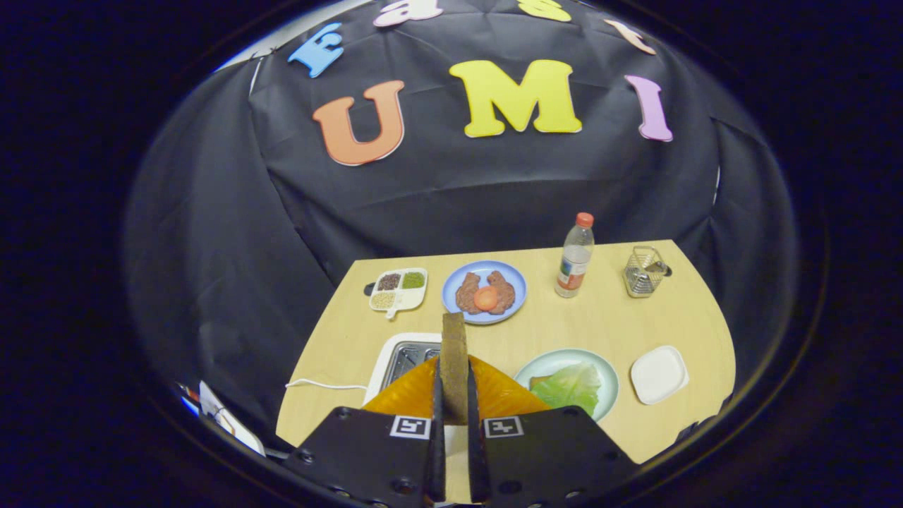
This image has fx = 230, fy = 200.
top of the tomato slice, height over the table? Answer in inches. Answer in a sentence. The top of the tomato slice is 1.1 inches above the table.
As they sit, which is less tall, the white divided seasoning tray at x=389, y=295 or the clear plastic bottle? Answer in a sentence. The one that's less tall is the white divided seasoning tray.
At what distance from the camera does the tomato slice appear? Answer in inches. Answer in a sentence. The photo places the tomato slice at a depth of 20.3 inches.
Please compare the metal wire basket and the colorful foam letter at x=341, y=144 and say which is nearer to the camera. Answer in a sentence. Measured from the camera, the closer of the metal wire basket and the colorful foam letter at x=341, y=144 is the metal wire basket.
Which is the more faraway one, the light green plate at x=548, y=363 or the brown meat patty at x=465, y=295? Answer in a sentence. Of the light green plate at x=548, y=363 and the brown meat patty at x=465, y=295, the one with the larger depth is the brown meat patty.
